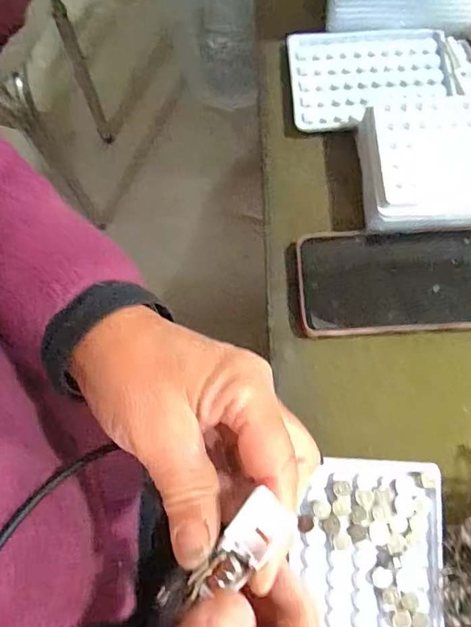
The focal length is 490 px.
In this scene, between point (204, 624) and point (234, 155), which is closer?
point (204, 624)

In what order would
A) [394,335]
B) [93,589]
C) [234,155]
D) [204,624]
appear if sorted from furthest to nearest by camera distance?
[234,155] > [394,335] > [93,589] > [204,624]

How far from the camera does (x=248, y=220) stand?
1193mm

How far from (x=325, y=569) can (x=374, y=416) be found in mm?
104

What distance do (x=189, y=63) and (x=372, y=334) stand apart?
3.670ft

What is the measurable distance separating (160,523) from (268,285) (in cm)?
22.5

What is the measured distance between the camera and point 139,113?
51.12 inches

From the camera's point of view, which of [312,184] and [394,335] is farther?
[312,184]

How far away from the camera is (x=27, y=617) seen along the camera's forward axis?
0.23 m

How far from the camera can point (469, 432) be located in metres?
0.32

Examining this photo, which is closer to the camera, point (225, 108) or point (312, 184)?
point (312, 184)

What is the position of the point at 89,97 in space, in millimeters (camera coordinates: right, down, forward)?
(-352, -523, 1251)

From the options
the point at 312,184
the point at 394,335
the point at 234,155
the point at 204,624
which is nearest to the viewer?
the point at 204,624

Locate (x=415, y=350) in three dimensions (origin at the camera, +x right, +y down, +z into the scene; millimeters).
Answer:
(128, 27, 339)

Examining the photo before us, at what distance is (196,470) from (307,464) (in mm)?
58

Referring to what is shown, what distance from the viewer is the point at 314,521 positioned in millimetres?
297

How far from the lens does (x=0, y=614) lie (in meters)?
0.22

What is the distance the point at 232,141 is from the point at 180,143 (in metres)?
0.14

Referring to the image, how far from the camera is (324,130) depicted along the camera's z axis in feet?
1.31

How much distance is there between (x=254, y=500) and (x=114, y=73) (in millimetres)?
1399

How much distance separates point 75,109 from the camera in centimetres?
126.5

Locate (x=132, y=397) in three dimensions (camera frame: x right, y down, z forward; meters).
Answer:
(-0.043, 0.035, 0.204)

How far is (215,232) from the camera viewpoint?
4.027ft
